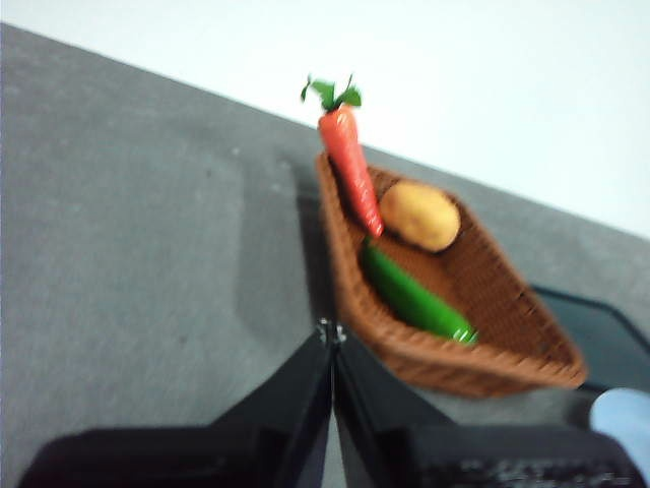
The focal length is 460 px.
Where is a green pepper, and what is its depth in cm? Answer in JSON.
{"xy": [413, 304], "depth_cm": 37.9}
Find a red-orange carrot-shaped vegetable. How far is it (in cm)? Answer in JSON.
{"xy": [337, 126], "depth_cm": 47.5}
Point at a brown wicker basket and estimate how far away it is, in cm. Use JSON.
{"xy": [441, 365], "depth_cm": 31.4}
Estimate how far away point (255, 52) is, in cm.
69.9
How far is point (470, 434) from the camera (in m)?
0.056
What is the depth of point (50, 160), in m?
0.402
